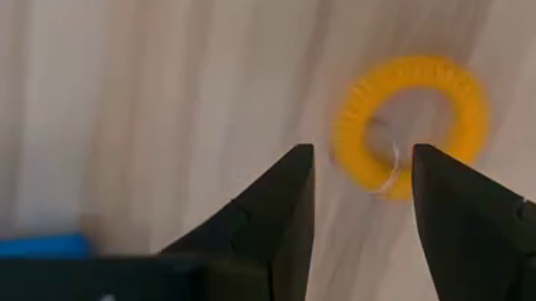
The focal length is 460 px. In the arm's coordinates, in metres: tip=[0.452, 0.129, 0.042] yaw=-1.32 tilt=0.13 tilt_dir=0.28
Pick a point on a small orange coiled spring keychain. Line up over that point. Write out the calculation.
Small orange coiled spring keychain: at (413, 71)
Going straight down, the gripper lands at: (355, 116)
Offset right in the picture ~ 0.019 m
Offset up in the picture ~ 0.016 m
Picture right, in the arm's axes = (cos(yaw), sin(yaw)) = (cos(-1.32), sin(-1.32)) = (0.248, -0.969)
Picture up, in the arm's axes = (-sin(yaw), cos(yaw)) = (0.969, 0.248)
Move = offset right * picture right + offset up * picture up = 0.019 * (0.248, -0.969) + 0.016 * (0.969, 0.248) = (0.020, -0.014) m
Target = tip + move = (0.452, 0.129) + (0.020, -0.014) = (0.472, 0.115) m
Length of the move = sqrt(0.020**2 + (-0.014)**2) = 0.024 m
Already lined up (within 0.02 m)? 0.024 >= 0.02, so no
